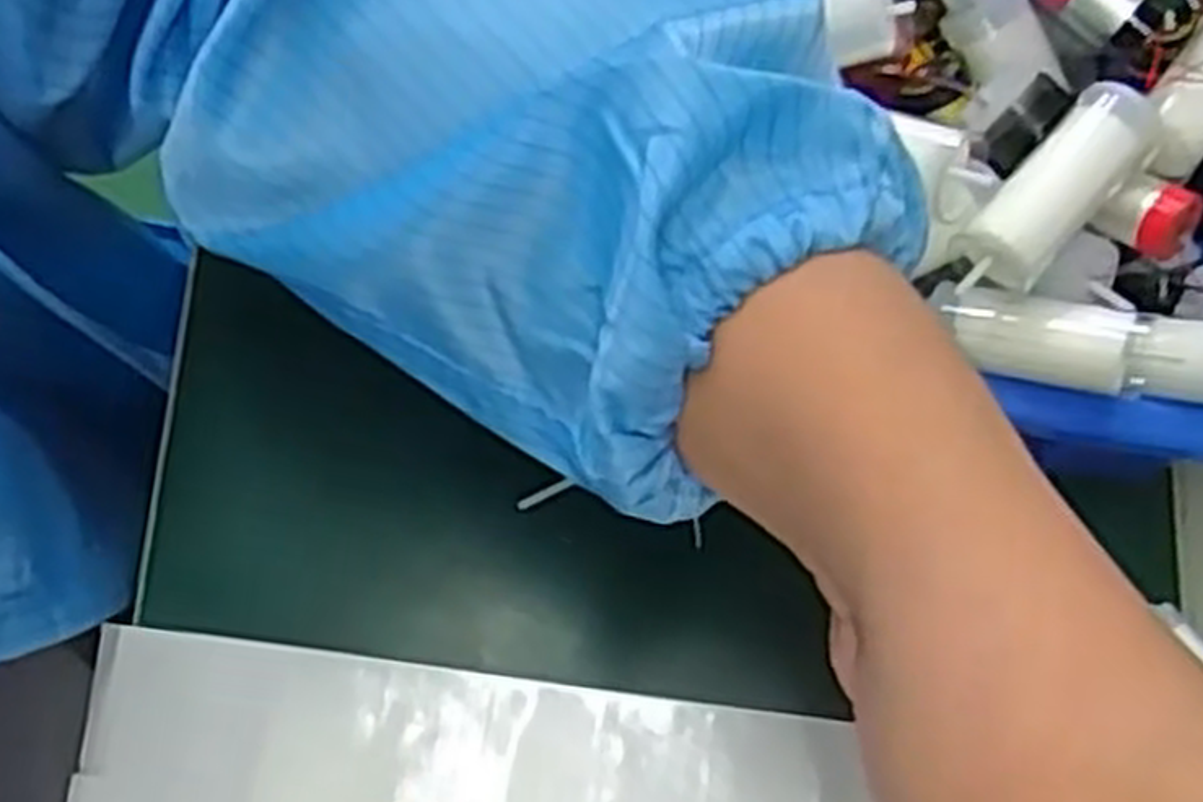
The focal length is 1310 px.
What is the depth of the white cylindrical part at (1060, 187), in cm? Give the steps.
Edge pixels: (1139, 92), (982, 273)
Physical size ≈ 5.6 cm
Apparent size = sqrt((1139 - 982)^2 + (273 - 92)^2) = 240 px
Distance from the camera = focal length * physical size / apparent size = 1310 * 5.6 / 240 = 30.6 cm
